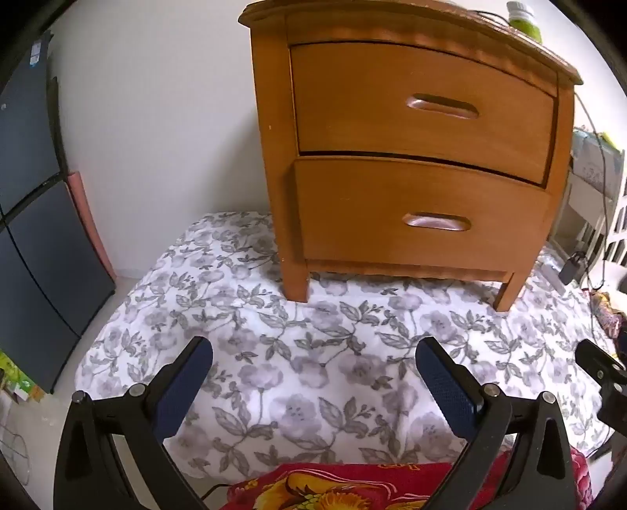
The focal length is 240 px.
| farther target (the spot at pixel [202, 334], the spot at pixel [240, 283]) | The spot at pixel [240, 283]. |
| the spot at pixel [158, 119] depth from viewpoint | 77.3 centimeters. |
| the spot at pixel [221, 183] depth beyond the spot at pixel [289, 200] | 63.0 centimeters. |
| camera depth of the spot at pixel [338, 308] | 43.4 centimeters. |
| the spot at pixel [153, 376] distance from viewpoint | 32.4 centimeters. |
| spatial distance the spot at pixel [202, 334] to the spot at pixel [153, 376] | 12.8 centimeters. |
